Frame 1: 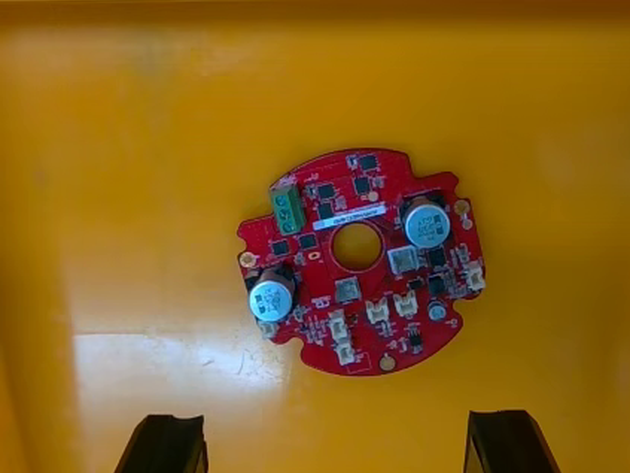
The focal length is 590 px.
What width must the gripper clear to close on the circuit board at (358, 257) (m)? 0.088 m
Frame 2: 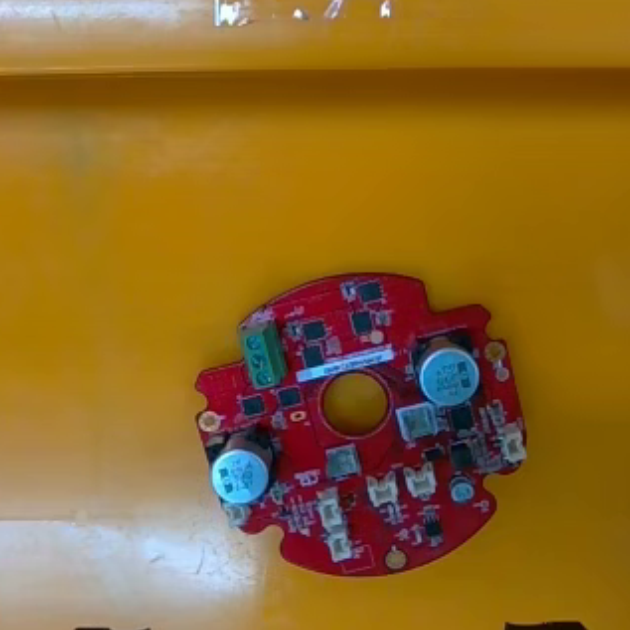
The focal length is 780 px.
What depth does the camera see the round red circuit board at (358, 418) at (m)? 0.229 m
